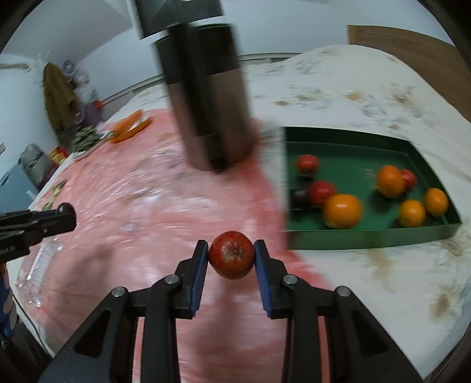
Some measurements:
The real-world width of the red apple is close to 27 mm.
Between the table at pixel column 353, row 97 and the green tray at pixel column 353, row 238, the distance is 548 mm.
